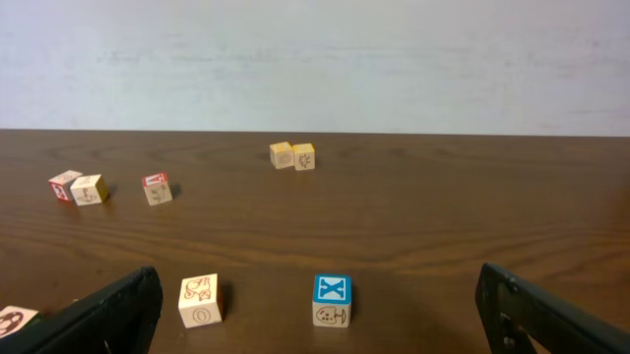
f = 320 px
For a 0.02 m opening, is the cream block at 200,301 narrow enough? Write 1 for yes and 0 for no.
0

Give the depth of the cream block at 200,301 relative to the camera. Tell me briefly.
Seen from the camera, the cream block at 200,301 lies at a depth of 25.6 cm.

